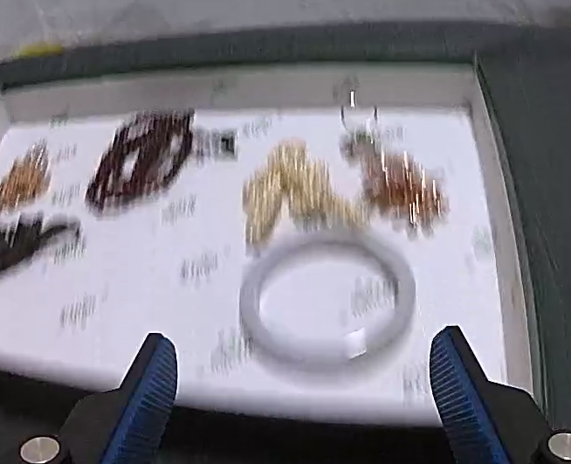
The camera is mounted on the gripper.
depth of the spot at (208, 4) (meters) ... 0.456
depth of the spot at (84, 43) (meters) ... 0.498
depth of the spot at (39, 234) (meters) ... 0.257
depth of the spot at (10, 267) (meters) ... 0.249
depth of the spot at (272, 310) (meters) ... 0.213
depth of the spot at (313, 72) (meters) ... 0.297
